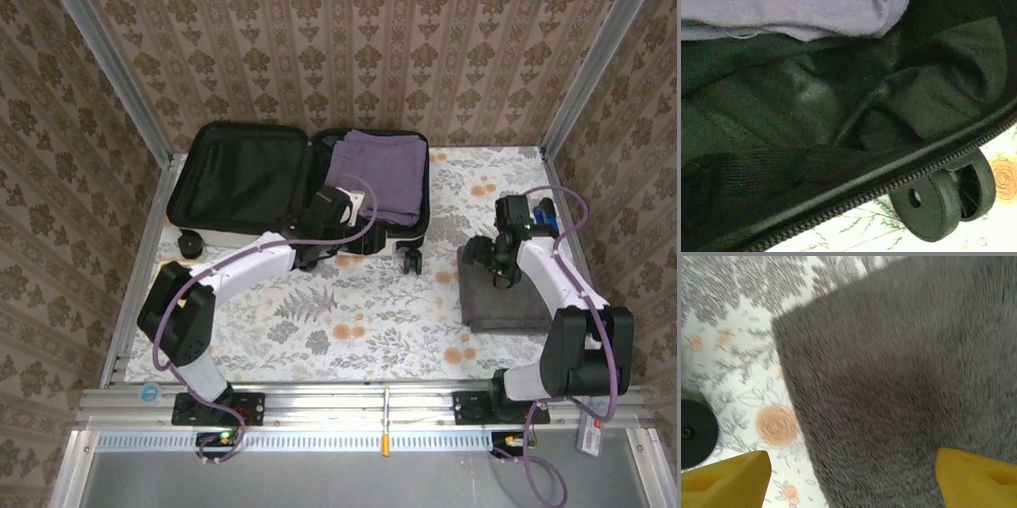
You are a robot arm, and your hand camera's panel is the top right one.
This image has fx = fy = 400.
the black spinner wheel at <940, 201> camera depth (millimeters) = 212
more distant of the point at <782, 47> / the point at <832, 177> = point at <782, 47>
depth at the luggage at <866, 124> (millimeters) = 193
the point at <1010, 136> vs the point at <929, 24> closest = point at <929, 24>
the point at <902, 218> distance from lens (millimeters) = 252
the point at <989, 97>-to-point at <840, 24> depth gap (millimeters) = 28
true distance the luggage at <866, 124> to the black spinner wheel at <940, 201> (millimeters) = 61
